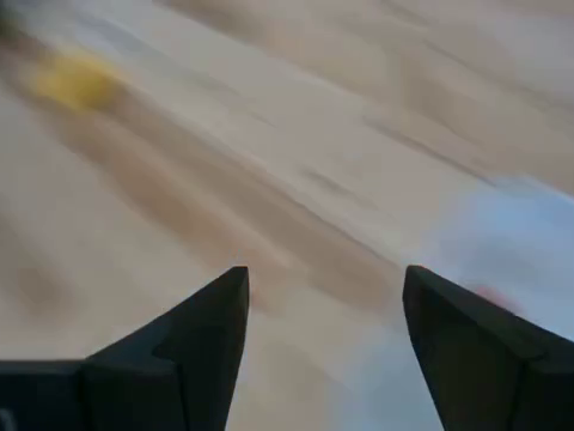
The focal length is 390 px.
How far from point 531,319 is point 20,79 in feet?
1.86

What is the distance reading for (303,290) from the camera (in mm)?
262

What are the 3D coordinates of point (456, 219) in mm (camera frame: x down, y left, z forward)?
(3, -109, 247)

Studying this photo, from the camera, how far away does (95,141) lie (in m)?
0.38

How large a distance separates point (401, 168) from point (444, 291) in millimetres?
196

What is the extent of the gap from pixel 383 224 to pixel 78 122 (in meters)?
0.33

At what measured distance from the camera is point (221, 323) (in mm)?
76

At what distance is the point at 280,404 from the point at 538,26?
31.6 centimetres

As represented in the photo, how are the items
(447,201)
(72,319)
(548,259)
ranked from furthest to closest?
(72,319)
(447,201)
(548,259)

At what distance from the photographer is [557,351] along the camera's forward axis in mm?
61

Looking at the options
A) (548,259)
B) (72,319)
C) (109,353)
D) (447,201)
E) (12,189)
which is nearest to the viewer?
(109,353)

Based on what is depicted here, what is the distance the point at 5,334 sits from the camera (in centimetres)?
34.2

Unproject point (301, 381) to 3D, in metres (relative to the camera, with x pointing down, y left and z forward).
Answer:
(0.105, -0.010, 0.242)

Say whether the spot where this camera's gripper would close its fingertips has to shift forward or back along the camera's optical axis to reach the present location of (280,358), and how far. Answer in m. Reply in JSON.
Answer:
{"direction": "forward", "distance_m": 0.142}

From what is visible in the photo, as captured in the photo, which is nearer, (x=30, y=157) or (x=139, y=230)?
(x=139, y=230)

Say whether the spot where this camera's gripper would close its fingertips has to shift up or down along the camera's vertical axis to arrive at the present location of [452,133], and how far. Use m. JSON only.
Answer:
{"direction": "up", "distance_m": 0.077}

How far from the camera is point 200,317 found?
72mm

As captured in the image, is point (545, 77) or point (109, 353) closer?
point (109, 353)

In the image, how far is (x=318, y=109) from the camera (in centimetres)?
30.9

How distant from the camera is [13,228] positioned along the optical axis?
38.3 cm

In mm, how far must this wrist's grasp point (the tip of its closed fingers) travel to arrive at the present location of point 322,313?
151

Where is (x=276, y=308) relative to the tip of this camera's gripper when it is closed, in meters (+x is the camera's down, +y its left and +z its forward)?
(0.044, 0.019, 0.155)

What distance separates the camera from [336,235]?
268 millimetres

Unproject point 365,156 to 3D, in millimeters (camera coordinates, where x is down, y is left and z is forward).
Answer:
(-43, -57, 282)

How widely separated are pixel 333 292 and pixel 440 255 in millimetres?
72

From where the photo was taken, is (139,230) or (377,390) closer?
(377,390)

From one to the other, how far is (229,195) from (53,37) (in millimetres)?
351
